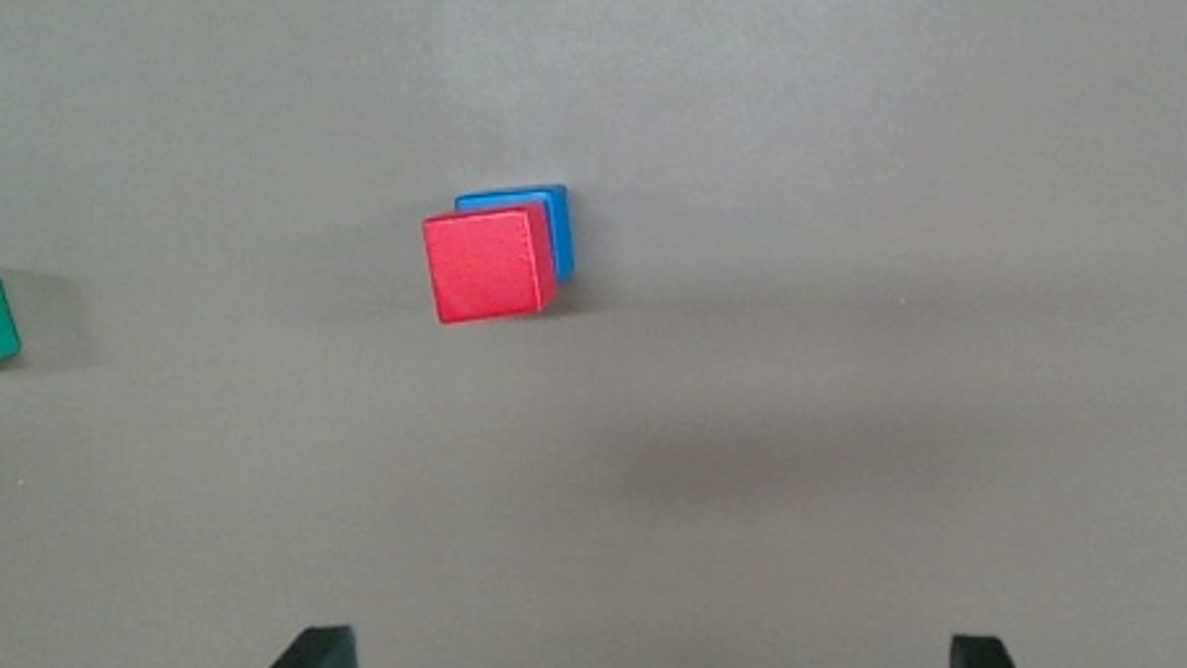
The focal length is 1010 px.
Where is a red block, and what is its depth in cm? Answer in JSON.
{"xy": [489, 258], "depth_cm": 45.0}
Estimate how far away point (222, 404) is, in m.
0.571
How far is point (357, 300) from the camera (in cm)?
56.2
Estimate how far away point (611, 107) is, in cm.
54.5
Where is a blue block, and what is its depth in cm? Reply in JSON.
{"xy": [551, 206], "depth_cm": 50.8}
